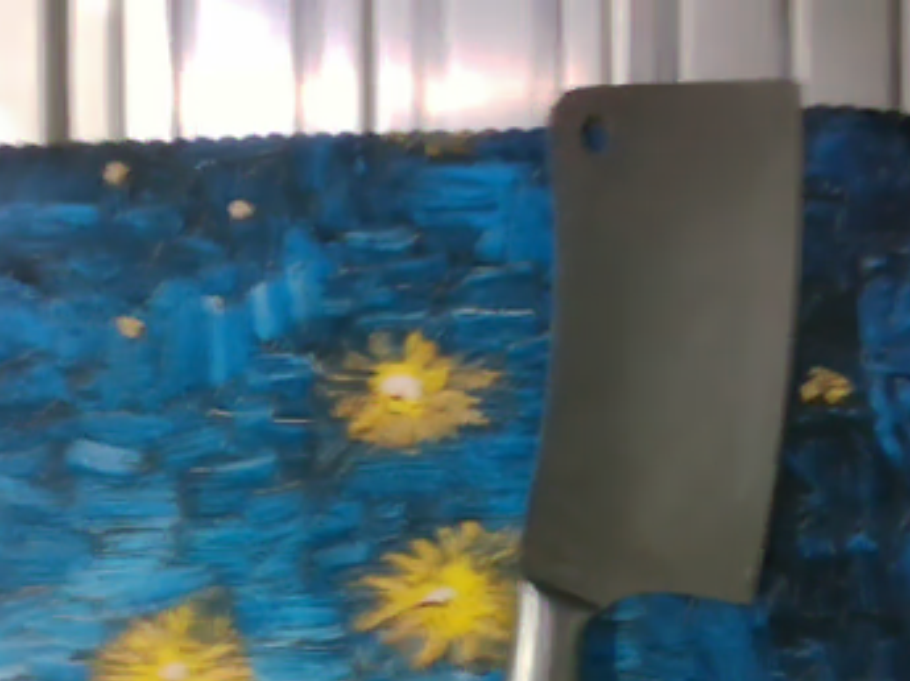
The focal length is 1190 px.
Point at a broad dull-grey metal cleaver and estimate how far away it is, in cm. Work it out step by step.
Pixel: (676, 157)
Edge pixels: (542, 440), (776, 461)
Apparent size = √((776 − 542)² + (461 − 440)²) = 235 px
Physical size ≈ 8.0 cm
Depth = focal length × physical size ÷ apparent size = 1190 × 8.0 ÷ 235 = 40.5 cm
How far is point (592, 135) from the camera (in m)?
0.392
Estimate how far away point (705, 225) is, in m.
0.396
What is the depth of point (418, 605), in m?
0.393
